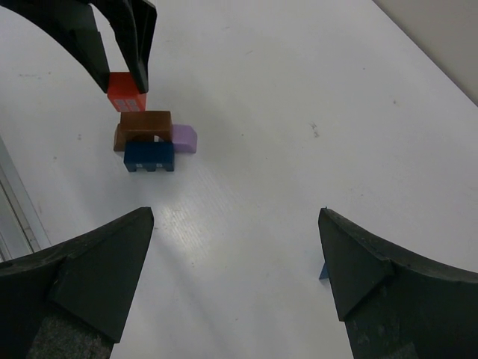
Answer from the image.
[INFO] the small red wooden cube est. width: 3 cm
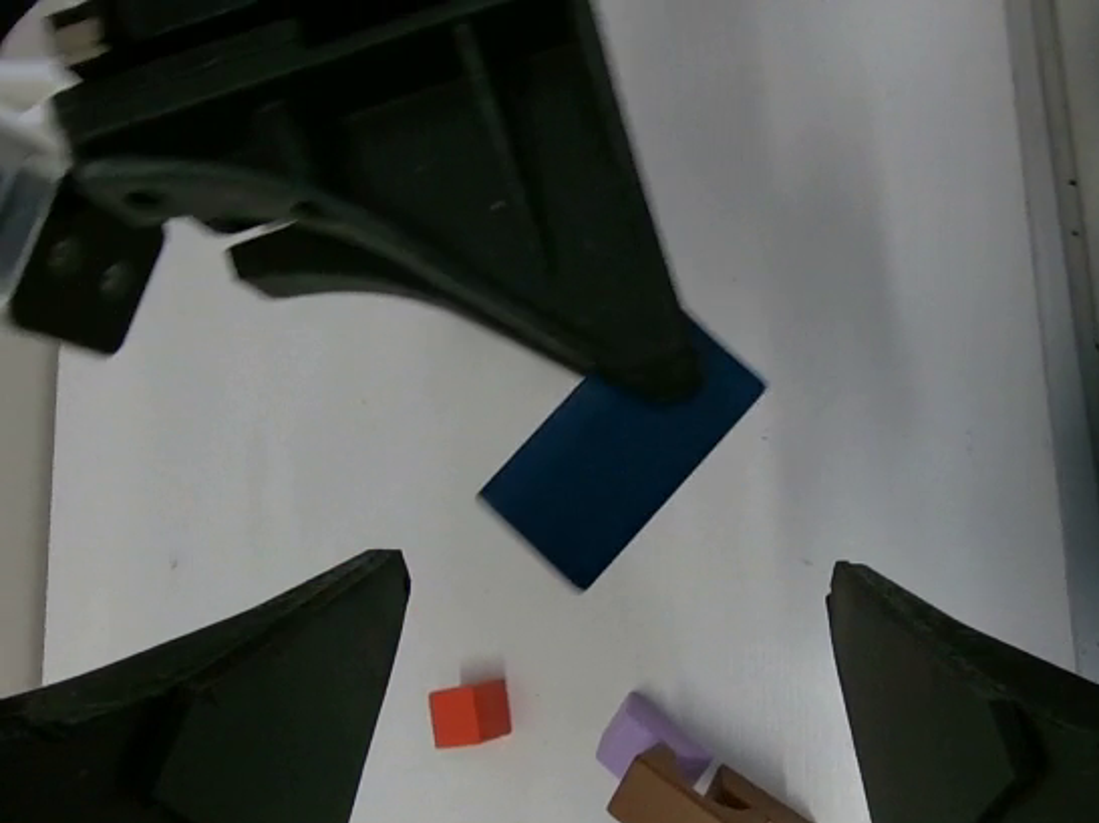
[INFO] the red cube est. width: 4 cm
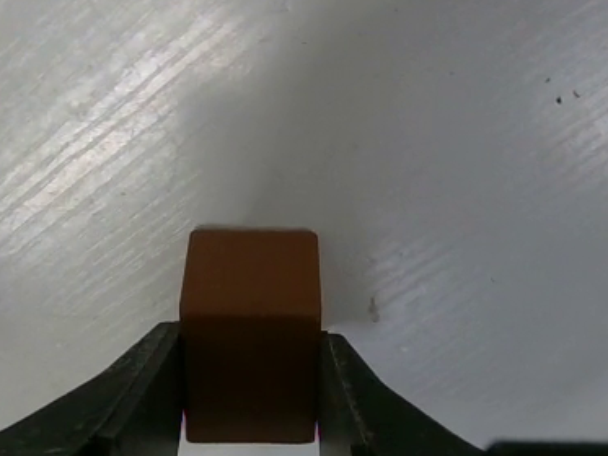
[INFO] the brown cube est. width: 3 cm
